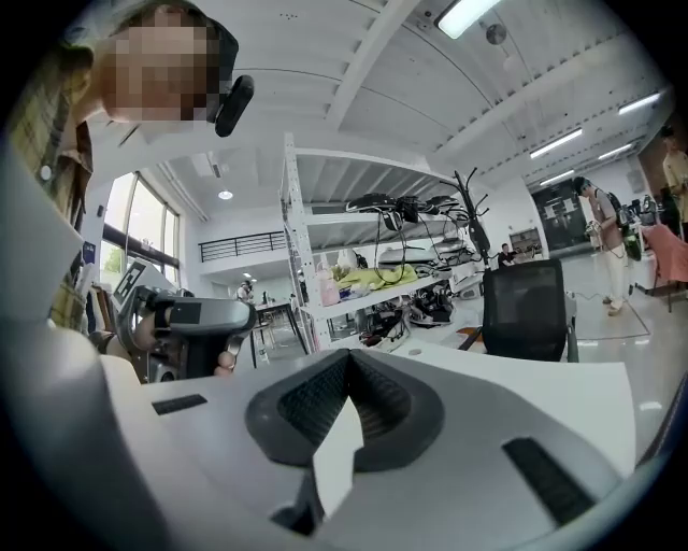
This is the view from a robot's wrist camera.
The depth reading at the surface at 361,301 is 0.8 m.
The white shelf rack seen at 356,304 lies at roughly 0.7 m from the camera.
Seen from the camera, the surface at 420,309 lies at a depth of 1.3 m.
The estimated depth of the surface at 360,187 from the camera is 1.3 m.
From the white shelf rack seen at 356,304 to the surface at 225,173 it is 5.7 m.
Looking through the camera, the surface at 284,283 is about 7.1 m away.
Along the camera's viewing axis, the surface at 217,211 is 5.3 m out.
